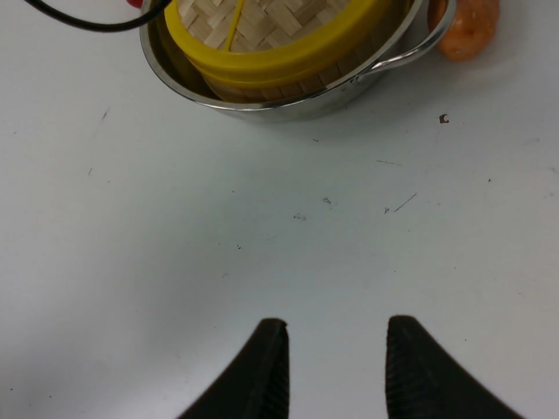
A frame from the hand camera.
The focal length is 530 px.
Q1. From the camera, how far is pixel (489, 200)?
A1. about 41.4 cm

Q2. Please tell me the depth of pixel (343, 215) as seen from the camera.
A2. about 45.4 cm

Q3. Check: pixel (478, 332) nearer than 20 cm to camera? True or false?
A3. false

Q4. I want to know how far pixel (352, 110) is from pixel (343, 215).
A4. about 10.5 cm

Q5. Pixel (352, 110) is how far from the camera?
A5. about 49.1 cm

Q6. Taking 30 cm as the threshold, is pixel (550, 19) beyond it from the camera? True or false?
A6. true

